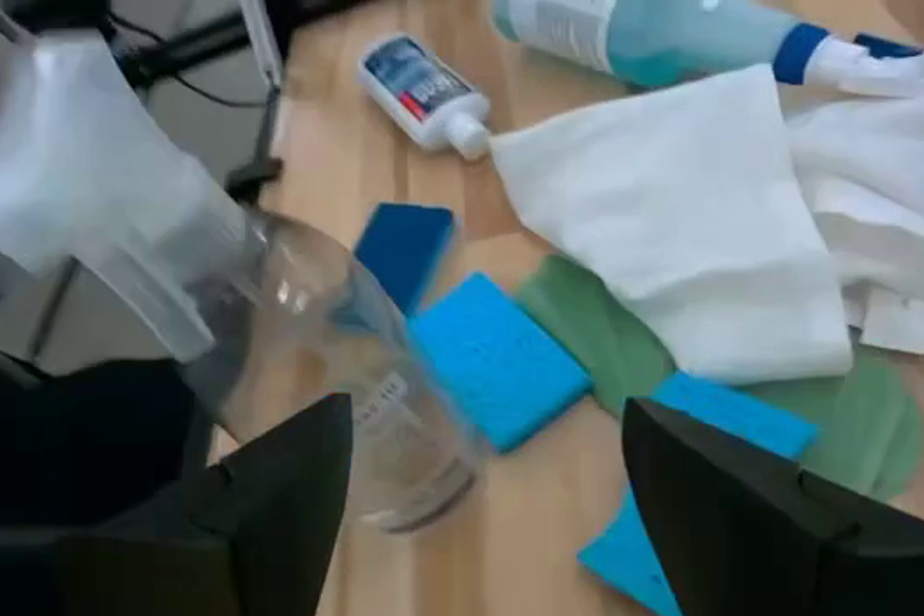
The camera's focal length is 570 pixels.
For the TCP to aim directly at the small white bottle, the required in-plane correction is 0.01 m left and 0.06 m up.
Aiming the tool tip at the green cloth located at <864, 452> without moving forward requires 0.18 m right and 0.09 m down.
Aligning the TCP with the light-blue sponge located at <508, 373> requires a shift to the right.
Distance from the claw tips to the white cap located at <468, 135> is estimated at 0.36 m.
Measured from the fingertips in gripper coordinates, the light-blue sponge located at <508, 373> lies 0.03 m right, 0.08 m down and 0.19 m forward.
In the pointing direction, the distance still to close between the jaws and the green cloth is 0.12 m.
